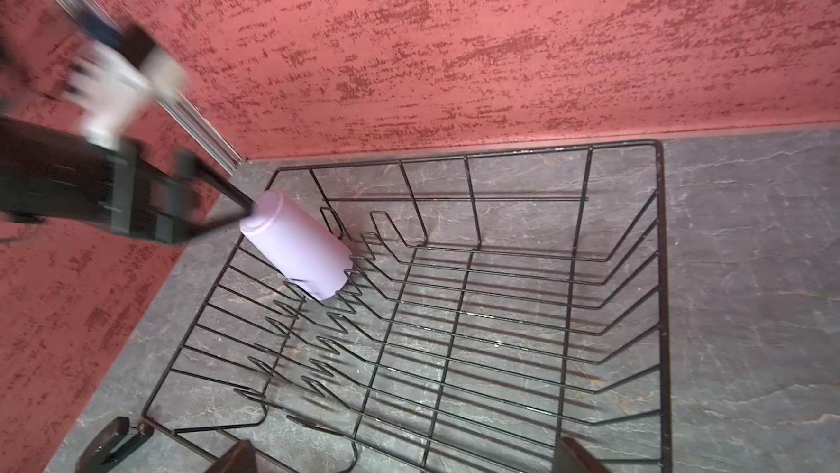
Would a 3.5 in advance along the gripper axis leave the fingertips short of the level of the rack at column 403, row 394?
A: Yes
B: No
A: Yes
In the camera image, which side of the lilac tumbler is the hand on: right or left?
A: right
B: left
A: right
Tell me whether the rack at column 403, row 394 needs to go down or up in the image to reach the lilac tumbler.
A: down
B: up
B: up
